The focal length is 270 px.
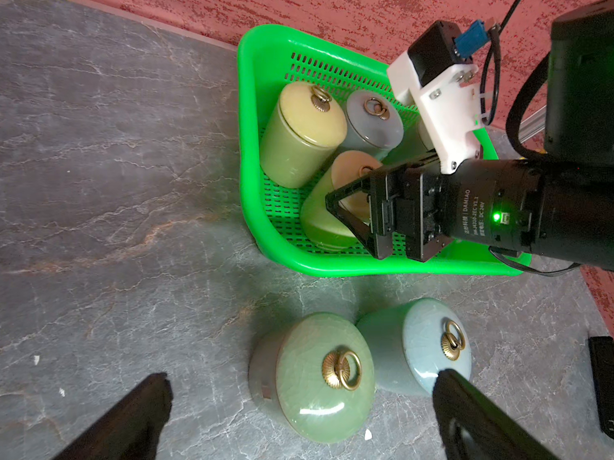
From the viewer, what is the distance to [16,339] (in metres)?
0.196

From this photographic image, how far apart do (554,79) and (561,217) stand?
0.065 m

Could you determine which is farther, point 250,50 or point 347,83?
point 347,83

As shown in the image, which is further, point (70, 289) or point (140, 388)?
point (70, 289)

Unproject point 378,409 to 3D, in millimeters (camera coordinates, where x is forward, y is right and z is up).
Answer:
(295, 75, -178)

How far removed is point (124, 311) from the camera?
230 millimetres

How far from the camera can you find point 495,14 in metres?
0.453

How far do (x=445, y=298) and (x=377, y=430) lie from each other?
0.196 meters

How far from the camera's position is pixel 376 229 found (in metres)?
0.209

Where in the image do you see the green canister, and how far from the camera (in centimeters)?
[320,379], 18.6 centimeters

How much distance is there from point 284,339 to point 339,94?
12.13 inches

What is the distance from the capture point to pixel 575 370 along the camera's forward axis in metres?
0.462

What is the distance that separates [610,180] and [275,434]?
28.1 cm

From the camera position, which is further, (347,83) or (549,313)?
(549,313)

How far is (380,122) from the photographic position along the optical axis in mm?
316

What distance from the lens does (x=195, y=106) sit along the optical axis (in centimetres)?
33.4

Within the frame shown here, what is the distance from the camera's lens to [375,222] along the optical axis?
20.7cm

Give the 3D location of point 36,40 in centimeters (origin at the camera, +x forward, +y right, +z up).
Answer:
(28.1, -28.2, 18.6)
